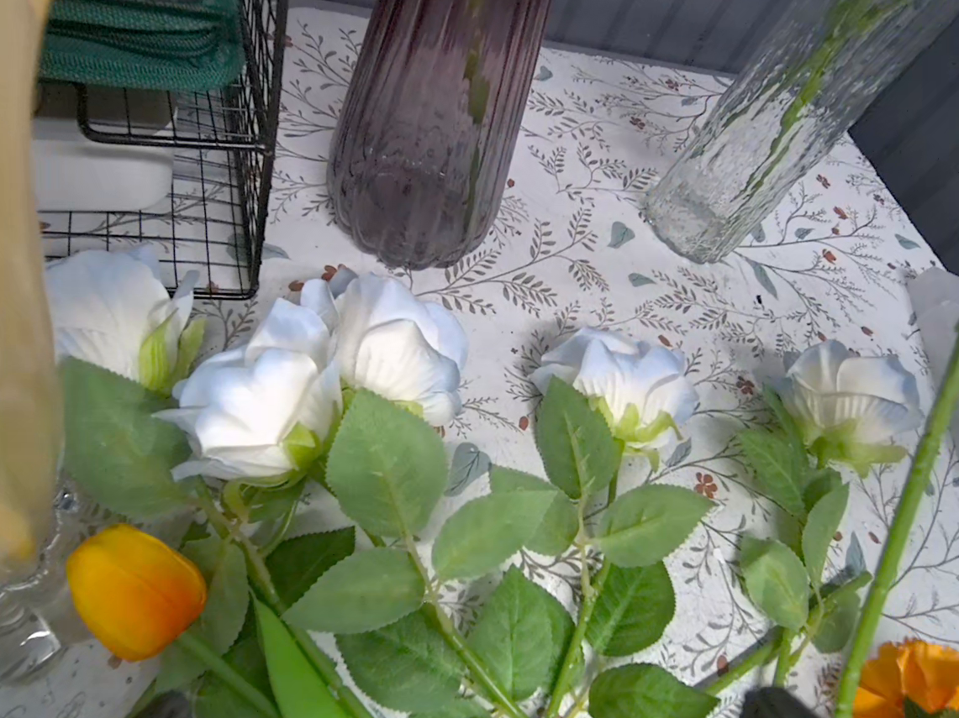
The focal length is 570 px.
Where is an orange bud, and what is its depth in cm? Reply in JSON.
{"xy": [137, 584], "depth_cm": 18.7}
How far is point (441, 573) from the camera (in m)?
0.220
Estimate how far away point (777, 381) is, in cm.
37.4
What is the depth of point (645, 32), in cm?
56.6
